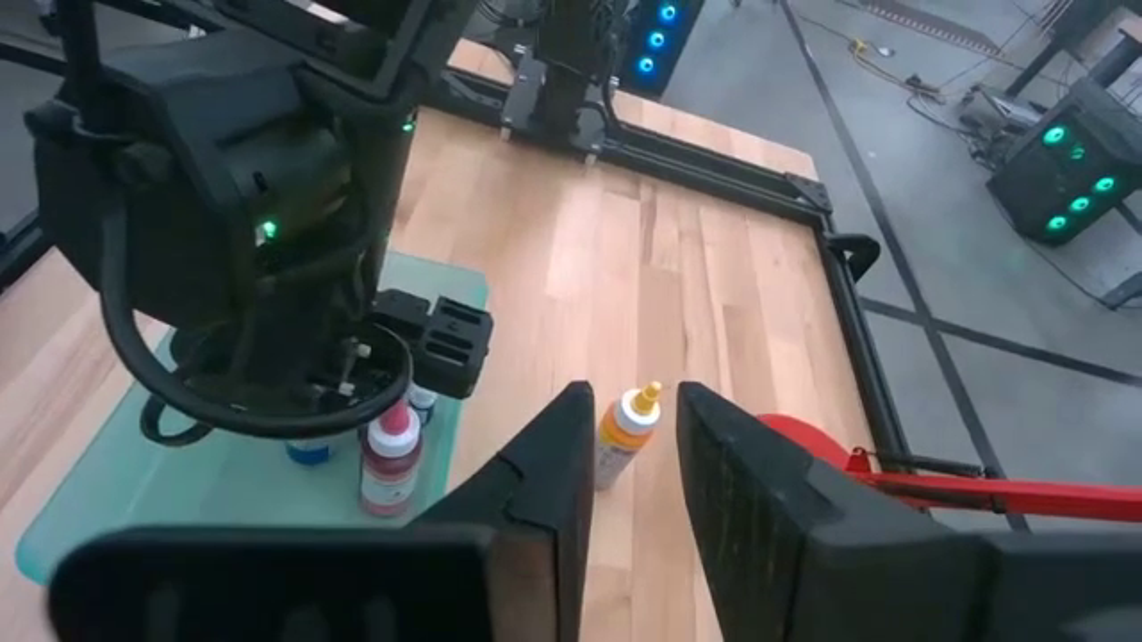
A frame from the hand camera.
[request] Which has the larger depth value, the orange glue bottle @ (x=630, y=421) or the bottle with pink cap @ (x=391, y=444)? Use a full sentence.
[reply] Of the orange glue bottle @ (x=630, y=421) and the bottle with pink cap @ (x=391, y=444), the more distant from the viewpoint is the orange glue bottle.
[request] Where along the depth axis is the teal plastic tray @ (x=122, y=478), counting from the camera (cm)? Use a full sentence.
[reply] The photo places the teal plastic tray @ (x=122, y=478) at a depth of 33.9 centimeters.
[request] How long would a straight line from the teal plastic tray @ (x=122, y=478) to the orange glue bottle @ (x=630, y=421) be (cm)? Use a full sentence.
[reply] The distance of the teal plastic tray @ (x=122, y=478) from the orange glue bottle @ (x=630, y=421) is about 30.7 centimeters.
